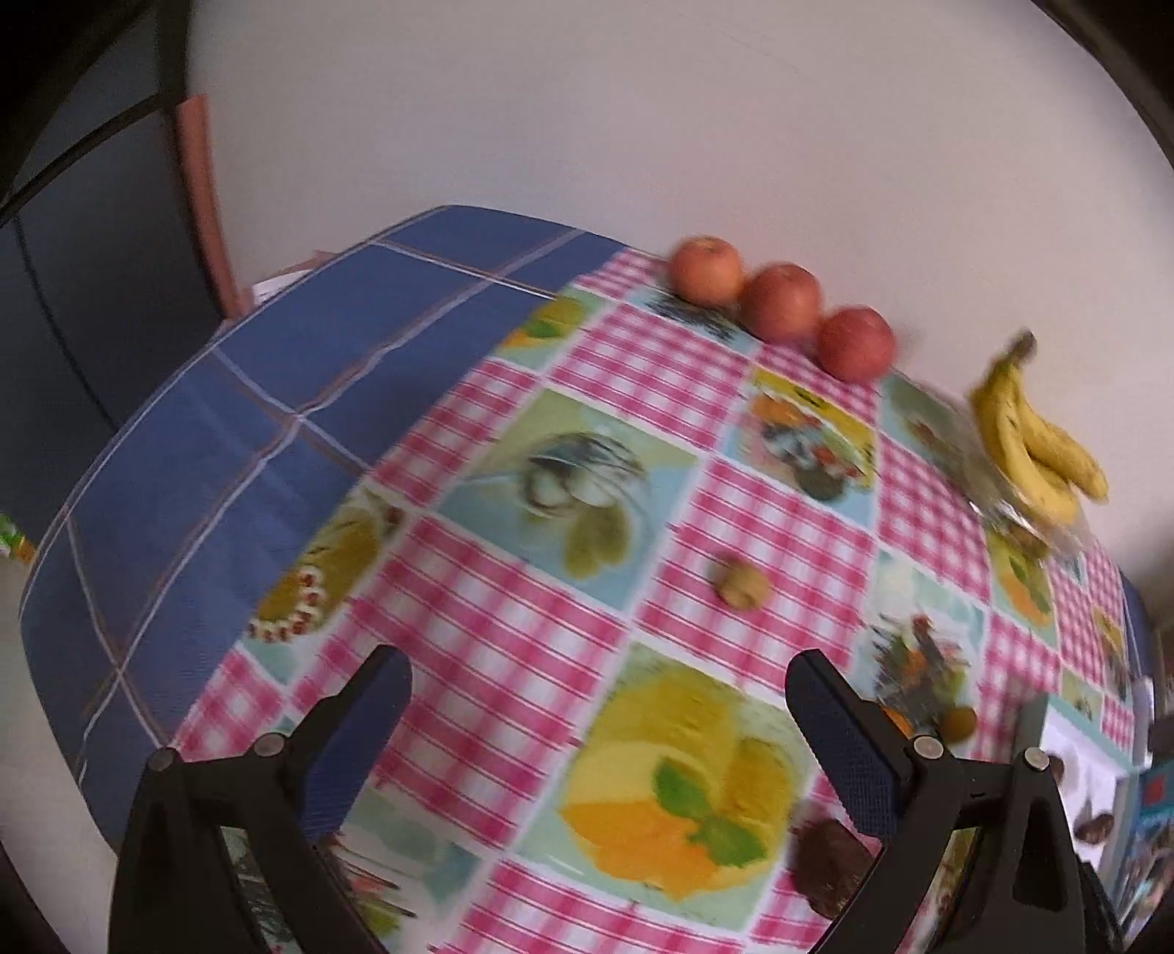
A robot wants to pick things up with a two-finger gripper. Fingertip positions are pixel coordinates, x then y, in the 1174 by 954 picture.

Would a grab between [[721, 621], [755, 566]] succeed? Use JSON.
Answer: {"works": true}

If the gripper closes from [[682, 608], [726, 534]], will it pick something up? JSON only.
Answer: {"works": false, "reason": "slips"}

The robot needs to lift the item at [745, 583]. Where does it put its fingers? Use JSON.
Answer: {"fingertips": [[724, 561], [758, 625]]}

